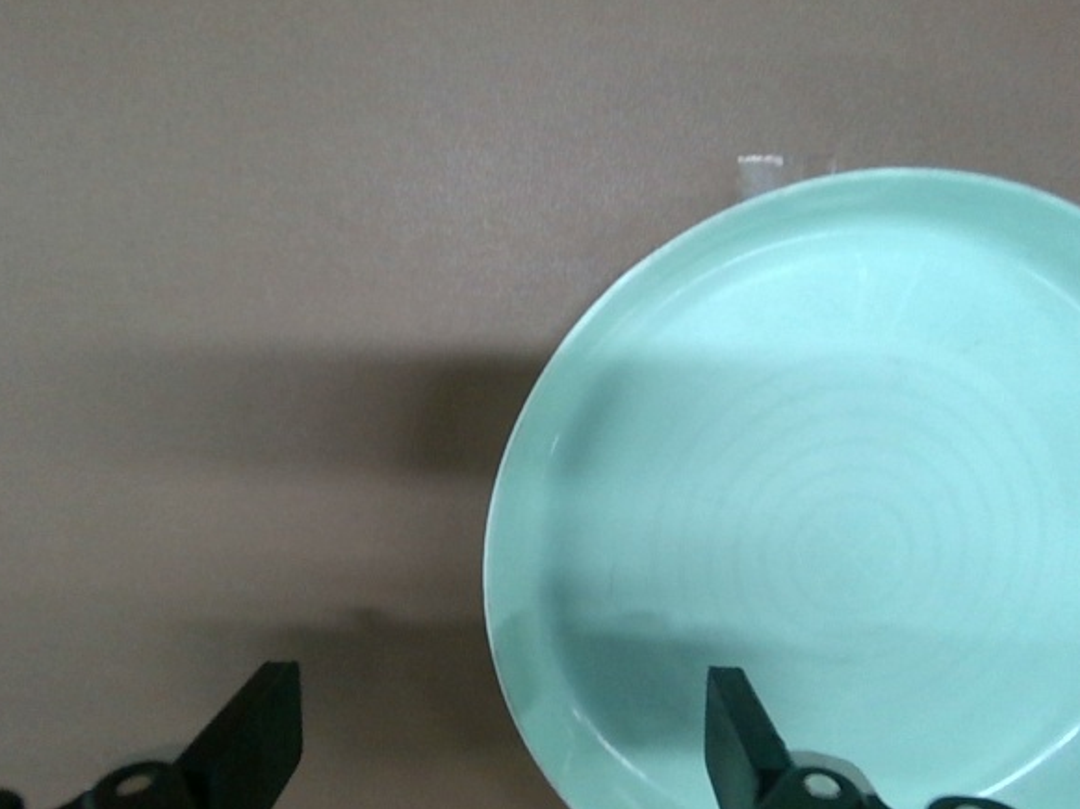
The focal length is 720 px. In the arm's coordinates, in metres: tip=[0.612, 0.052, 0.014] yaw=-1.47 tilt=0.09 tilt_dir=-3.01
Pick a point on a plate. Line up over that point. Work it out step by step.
Plate: pixel (826, 459)
Going straight down, the gripper lands at: (506, 668)
Gap right in the image ≈ 0.079 m
Gap up in the image ≈ 0.047 m
Image right, in the arm's axes = (cos(yaw), sin(yaw)) = (cos(-1.47), sin(-1.47)) = (0.101, -0.995)
Image up, in the arm's axes = (-sin(yaw), cos(yaw)) = (0.995, 0.101)
Move = gap right * image right + gap up * image up = 0.079 * (0.101, -0.995) + 0.047 * (0.995, 0.101) = (0.055, -0.074) m
New position = tip + move = (0.612, 0.052) + (0.055, -0.074) = (0.667, -0.022) m
Distance to move = sqrt(0.055^2 + (-0.074)^2) = 0.092 m
Lined up to begin with (within 0.02 m)? 0.092 >= 0.02, so no
